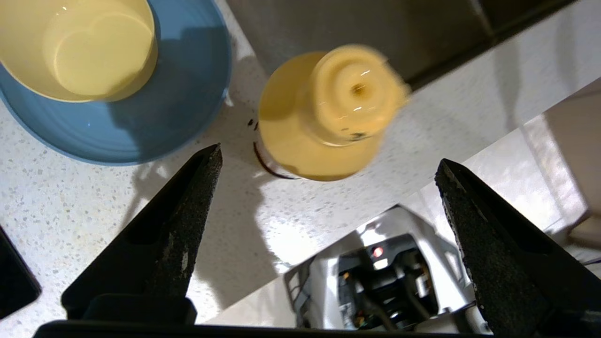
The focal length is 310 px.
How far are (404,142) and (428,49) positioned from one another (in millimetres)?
360

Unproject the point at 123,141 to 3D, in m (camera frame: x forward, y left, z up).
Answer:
(0.282, 0.165, 0.029)

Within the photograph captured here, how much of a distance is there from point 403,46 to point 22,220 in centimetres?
62.8

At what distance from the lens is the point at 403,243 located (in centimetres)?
95.5

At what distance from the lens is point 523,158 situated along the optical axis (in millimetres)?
1179

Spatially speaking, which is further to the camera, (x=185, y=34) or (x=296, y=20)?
(x=296, y=20)

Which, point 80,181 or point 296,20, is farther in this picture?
point 296,20

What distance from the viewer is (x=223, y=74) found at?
29.3 cm

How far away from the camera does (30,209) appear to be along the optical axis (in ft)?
0.913

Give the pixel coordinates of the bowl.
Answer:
(80, 47)

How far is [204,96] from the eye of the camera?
0.970ft

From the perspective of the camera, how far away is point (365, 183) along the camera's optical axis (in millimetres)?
340

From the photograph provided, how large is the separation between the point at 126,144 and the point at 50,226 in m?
0.103

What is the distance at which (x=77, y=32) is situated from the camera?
0.274 m

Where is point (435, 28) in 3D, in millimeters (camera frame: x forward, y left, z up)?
(606, -266, 286)

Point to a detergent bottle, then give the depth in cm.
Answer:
(329, 113), 8.9 cm

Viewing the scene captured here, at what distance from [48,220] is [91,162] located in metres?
0.079

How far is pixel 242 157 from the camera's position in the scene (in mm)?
316

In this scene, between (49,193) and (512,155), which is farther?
(512,155)
